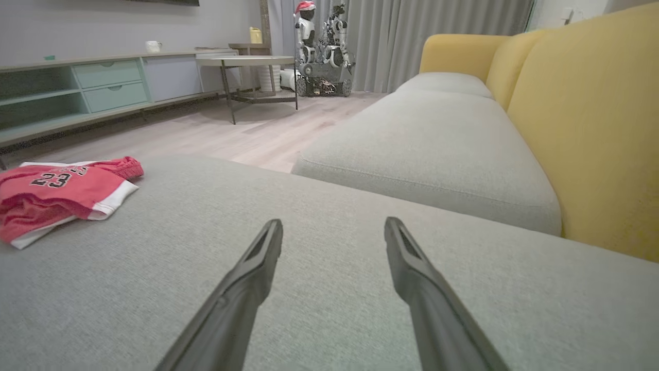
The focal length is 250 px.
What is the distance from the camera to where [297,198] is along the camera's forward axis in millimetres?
347

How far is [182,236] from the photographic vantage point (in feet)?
0.88

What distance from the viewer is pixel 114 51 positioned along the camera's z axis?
73.73 inches

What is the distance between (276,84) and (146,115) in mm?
1617

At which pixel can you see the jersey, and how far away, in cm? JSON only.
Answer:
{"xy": [57, 192], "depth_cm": 28.3}

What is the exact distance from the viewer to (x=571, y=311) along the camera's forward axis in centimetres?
19.5

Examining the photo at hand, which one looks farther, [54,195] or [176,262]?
[54,195]

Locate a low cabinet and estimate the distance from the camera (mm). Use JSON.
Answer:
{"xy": [103, 87], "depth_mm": 1653}

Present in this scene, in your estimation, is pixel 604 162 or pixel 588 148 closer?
pixel 604 162

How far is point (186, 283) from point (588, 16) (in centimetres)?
206.7

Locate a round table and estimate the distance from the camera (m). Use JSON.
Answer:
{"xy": [247, 62], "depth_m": 1.840}

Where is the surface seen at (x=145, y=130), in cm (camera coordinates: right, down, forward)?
(-139.7, -57.5, 189.7)

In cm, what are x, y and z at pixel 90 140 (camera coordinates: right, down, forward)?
(-165.7, -45.3, 170.1)

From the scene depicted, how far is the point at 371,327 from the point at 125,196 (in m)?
0.36

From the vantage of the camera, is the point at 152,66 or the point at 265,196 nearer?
the point at 265,196

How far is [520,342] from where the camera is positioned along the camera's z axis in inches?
6.77

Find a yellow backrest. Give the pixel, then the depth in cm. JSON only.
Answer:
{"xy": [592, 129], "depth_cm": 44.8}

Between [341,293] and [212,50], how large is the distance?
289.2 cm

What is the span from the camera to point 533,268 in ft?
0.78

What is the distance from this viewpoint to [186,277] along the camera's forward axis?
22.2 cm

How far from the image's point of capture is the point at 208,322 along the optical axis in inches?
2.51
